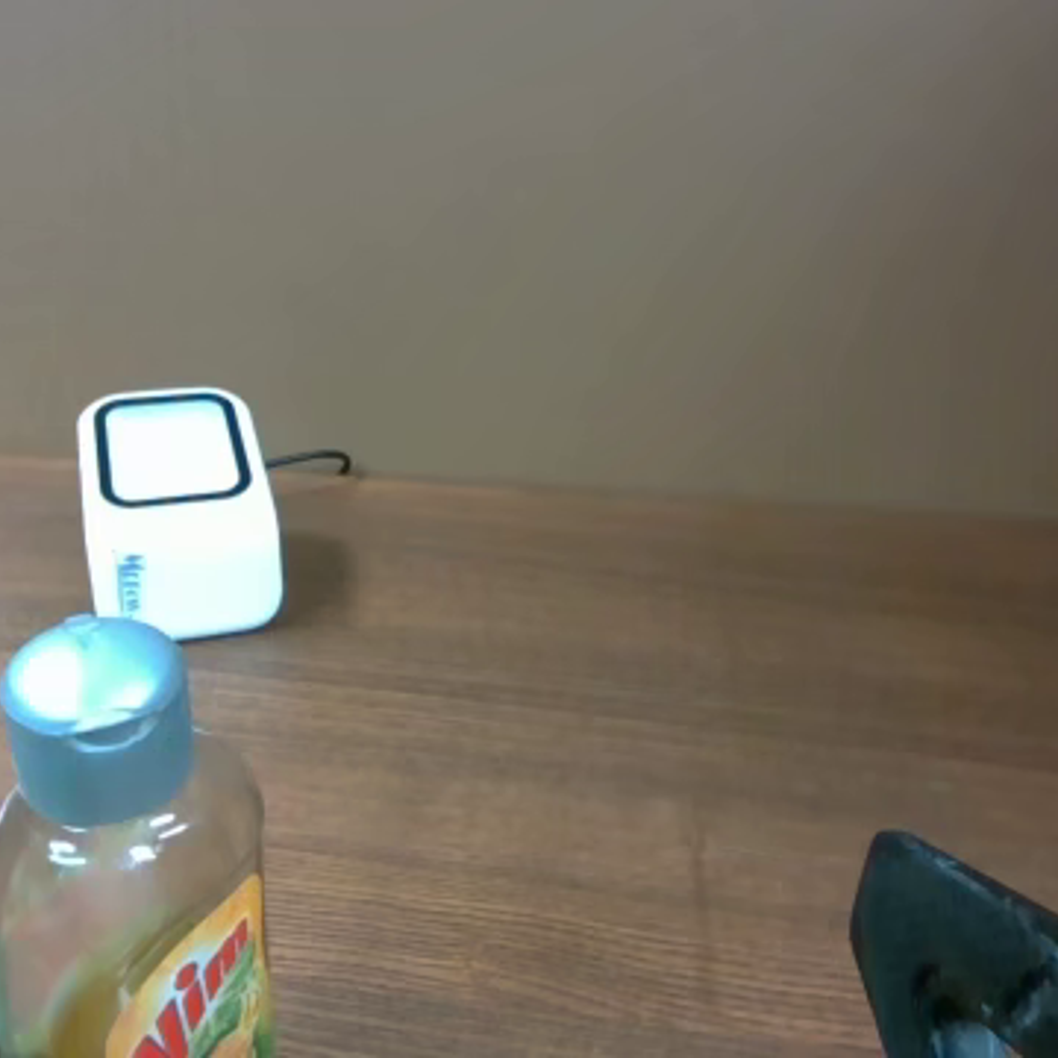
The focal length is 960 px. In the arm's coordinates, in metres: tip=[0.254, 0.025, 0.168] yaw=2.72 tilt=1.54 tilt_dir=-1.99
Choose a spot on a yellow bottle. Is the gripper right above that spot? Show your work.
Yellow bottle: pixel (121, 886)
Spot straight below the gripper: below the picture
Error right in the picture ≈ -0.046 m
Error up in the picture ≈ 0.048 m
Picture right, in the arm's axes = (cos(yaw), sin(yaw)) = (cos(2.72), sin(2.72)) = (-0.912, 0.409)
Picture up, in the arm's axes = (-sin(yaw), cos(yaw)) = (-0.409, -0.912)
Move = error right × picture right + error up × picture up = -0.046 × (-0.912, 0.409) + 0.048 × (-0.409, -0.912) = (0.022, -0.063) m
Goal = tip + move = (0.254, 0.025) + (0.022, -0.063) = (0.276, -0.038) m
Length of the move = √(0.022² + (-0.063)²) = 0.067 m
Lined up (within 0.02 m)? 0.067 ≥ 0.02, so no
